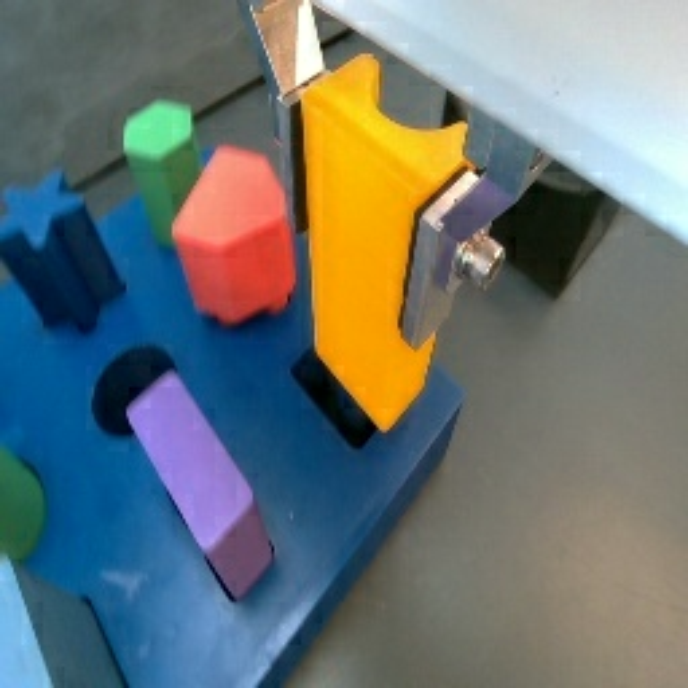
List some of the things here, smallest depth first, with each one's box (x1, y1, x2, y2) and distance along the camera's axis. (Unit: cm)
1. purple rectangular block: [126, 371, 271, 599]; 13.7 cm
2. blue shape sorter board: [0, 199, 462, 688]; 18.2 cm
3. red block: [172, 145, 296, 325]; 19.3 cm
4. blue star block: [0, 169, 124, 331]; 20.0 cm
5. green cylinder block: [124, 99, 202, 247]; 22.7 cm
6. black plastic part: [91, 347, 175, 435]; 23.8 cm
7. black plastic part: [293, 349, 376, 449]; 25.0 cm

